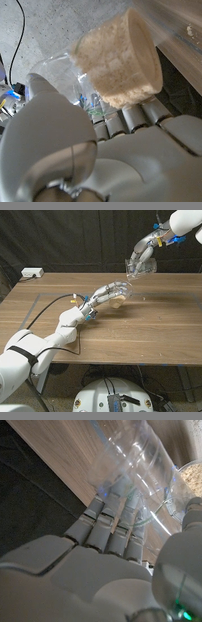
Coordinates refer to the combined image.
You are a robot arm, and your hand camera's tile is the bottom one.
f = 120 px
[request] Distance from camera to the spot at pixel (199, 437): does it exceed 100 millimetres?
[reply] yes
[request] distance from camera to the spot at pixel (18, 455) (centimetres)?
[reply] approx. 49.9 centimetres
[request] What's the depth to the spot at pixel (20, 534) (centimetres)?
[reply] approx. 44.8 centimetres
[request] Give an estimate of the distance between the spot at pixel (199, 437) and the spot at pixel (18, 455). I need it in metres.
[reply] approx. 0.562 metres
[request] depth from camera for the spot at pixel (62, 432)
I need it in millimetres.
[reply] approx. 422 millimetres
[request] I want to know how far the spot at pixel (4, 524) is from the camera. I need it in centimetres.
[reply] approx. 43.1 centimetres
